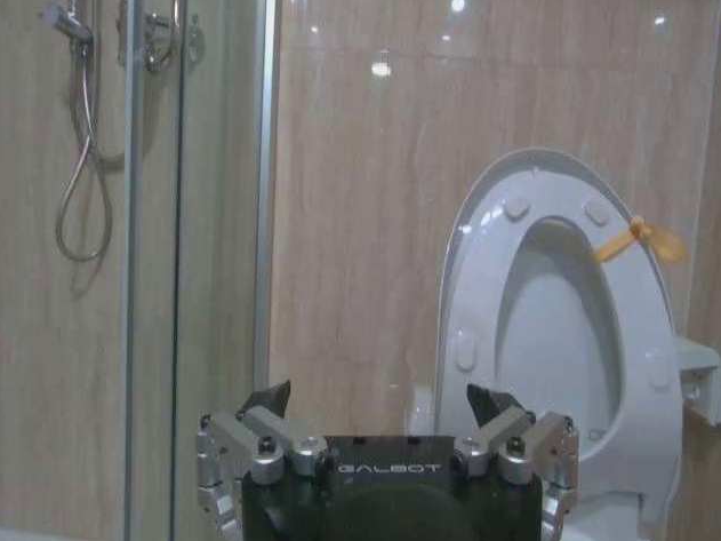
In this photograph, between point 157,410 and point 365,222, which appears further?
point 365,222

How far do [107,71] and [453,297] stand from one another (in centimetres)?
102.9

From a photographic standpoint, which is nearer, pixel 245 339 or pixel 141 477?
pixel 141 477

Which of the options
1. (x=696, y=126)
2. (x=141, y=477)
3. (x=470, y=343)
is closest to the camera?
(x=141, y=477)

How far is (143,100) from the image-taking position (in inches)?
22.87

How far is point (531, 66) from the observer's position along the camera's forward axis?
93.5 cm

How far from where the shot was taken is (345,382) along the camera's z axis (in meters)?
1.004

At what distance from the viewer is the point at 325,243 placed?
1.008 m

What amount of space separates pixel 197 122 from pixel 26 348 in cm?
78.6

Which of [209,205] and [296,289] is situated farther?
[296,289]

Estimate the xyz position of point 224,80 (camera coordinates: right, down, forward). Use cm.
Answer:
(-29.1, -30.4, 79.4)

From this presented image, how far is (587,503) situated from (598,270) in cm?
29.7

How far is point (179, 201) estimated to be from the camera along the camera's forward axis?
2.050 ft

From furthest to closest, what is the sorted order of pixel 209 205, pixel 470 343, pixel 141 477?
pixel 209 205
pixel 470 343
pixel 141 477

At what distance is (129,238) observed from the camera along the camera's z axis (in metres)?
0.549

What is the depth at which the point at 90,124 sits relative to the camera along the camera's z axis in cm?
100.6

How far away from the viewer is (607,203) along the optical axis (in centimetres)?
62.1

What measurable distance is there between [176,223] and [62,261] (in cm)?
65.1

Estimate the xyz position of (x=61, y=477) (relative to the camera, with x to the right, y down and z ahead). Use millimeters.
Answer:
(-829, 430, 1021)

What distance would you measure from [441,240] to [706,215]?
0.656 metres

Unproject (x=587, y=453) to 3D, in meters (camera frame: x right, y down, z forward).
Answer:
(0.367, 0.221, 0.585)

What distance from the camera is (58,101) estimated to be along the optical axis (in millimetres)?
1020

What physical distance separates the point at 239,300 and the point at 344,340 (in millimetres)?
283
